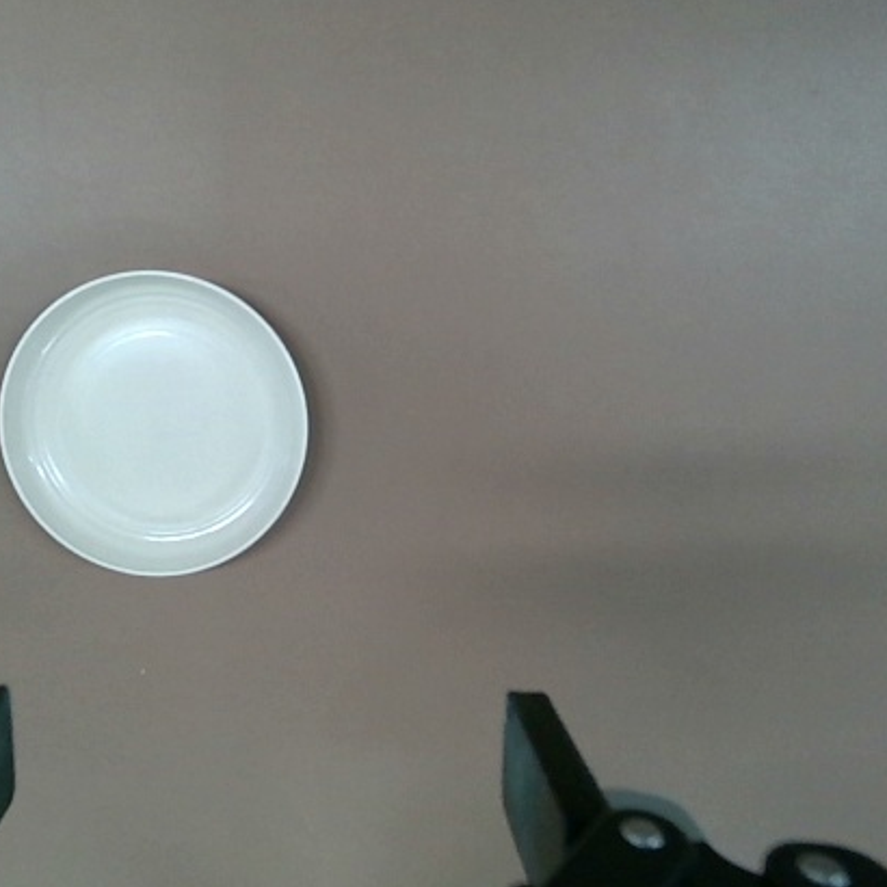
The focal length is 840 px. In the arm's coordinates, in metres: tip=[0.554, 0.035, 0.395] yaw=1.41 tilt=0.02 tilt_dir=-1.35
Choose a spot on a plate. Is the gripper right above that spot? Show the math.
Plate: at (150, 401)
Going straight down, the gripper lands at: (310, 427)
Error right in the picture ≈ -0.106 m
Error up in the picture ≈ 0.015 m
Picture right, in the arm's axes = (cos(yaw), sin(yaw)) = (cos(1.41), sin(1.41)) = (0.160, 0.987)
Picture up, in the arm's axes = (-sin(yaw), cos(yaw)) = (-0.987, 0.160)
Move = error right × picture right + error up × picture up = -0.106 × (0.160, 0.987) + 0.015 × (-0.987, 0.160) = (-0.032, -0.102) m
New position = tip + move = (0.554, 0.035) + (-0.032, -0.102) = (0.522, -0.067) m
Distance to move = √((-0.032)² + (-0.102)²) = 0.107 m
Lined up (within 0.02 m)? 0.107 ≥ 0.02, so no
